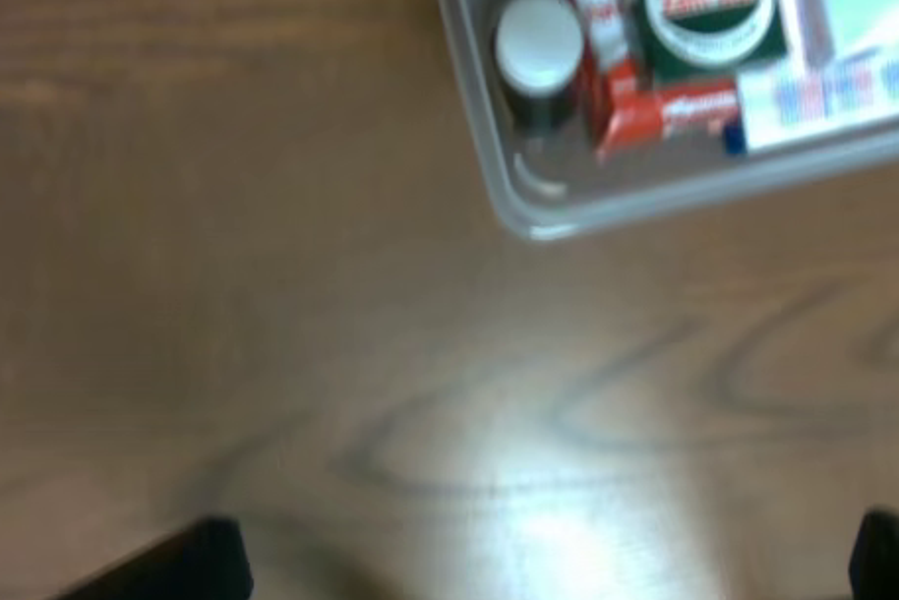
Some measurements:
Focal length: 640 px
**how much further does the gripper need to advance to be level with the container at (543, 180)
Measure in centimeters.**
26.4 cm

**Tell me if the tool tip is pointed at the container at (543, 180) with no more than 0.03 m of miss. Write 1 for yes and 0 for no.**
1

